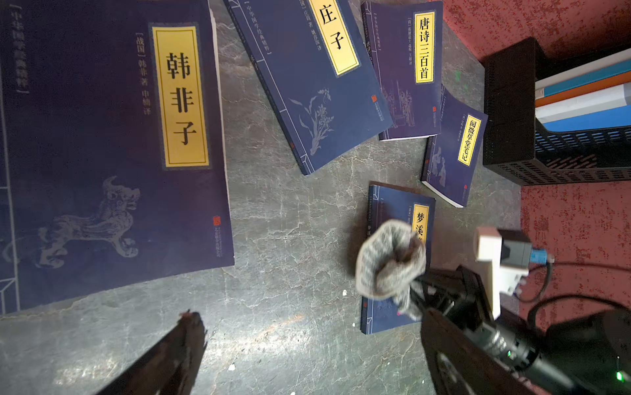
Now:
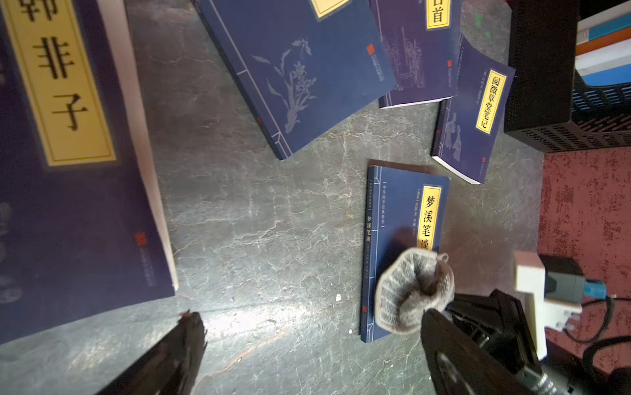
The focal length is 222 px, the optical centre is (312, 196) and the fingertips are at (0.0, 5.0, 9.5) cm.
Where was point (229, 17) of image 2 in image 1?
[276, 73]
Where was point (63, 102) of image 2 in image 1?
[182, 127]
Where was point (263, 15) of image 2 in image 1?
[299, 72]
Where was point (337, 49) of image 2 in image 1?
[349, 97]
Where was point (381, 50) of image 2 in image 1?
[381, 98]
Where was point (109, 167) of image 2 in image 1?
[203, 170]
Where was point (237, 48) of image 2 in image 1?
[280, 94]
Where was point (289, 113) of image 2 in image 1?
[313, 140]
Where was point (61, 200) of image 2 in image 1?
[170, 190]
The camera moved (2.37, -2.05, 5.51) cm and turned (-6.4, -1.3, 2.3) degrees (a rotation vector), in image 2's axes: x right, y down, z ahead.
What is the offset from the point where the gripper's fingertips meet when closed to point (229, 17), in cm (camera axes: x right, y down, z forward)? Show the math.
Same point in image 1: (276, 73)
Lens distortion: small
Without the rotation = (276, 73) rotated by (6.4, 1.3, -2.3) degrees = (273, 40)
Parallax in x = 273 - 229 = 44 px
Pixels from centre = 273 - 312 = -39 px
Depth = (focal length · move right - pixels from centre · move ahead) / parallax = (222 · 2.37 - (-39) · 5.51) / 44 = (526.14 - (-214.89)) / 44 = 741.03 / 44 = 16.8 cm
Right of the camera ≈ -6.3 cm
Down from the camera ≈ -12.7 cm
From the fingertips = (right, down, depth) - fingertips = (-6.3, -12.7, 16.8) - (0.0, 5.0, 9.5) = (-6.3, -17.7, 7.3) cm
Would the fingertips close on that exact spot? no
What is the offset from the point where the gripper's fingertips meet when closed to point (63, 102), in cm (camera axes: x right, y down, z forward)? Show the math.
Same point in image 1: (182, 127)
Lens distortion: small
Without the rotation = (182, 127) rotated by (6.4, 1.3, -2.3) degrees = (180, 105)
Parallax in x = 180 - 63 = 117 px
Pixels from centre = 180 - 312 = -132 px
Depth = (focal length · move right - pixels from centre · move ahead) / parallax = (222 · 2.37 - (-132) · 5.51) / 117 = (526.14 - (-727.32)) / 117 = 1253.46 / 117 = 10.7 cm
Right of the camera ≈ -12.1 cm
Down from the camera ≈ -4.2 cm
From the fingertips = (right, down, depth) - fingertips = (-12.1, -4.2, 10.7) - (0.0, 5.0, 9.5) = (-12.1, -9.2, 1.2) cm
Would the fingertips close on that exact spot? no
